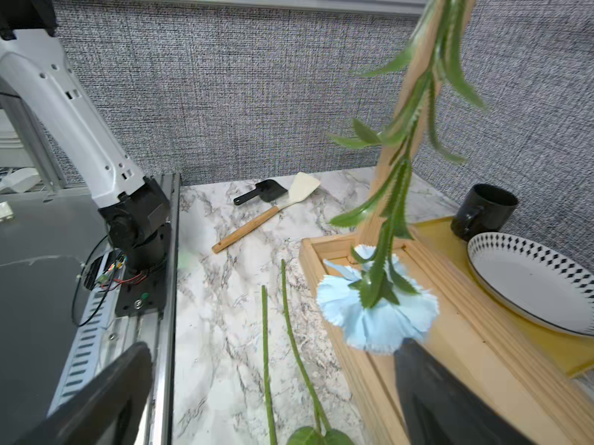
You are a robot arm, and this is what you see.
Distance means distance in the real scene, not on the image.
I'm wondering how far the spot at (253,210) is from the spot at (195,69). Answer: Approximately 34.2 centimetres.
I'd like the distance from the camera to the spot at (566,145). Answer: Approximately 54.7 centimetres.
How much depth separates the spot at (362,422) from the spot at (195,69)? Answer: Approximately 25.6 centimetres.
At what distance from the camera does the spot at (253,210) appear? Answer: Approximately 60.4 centimetres.
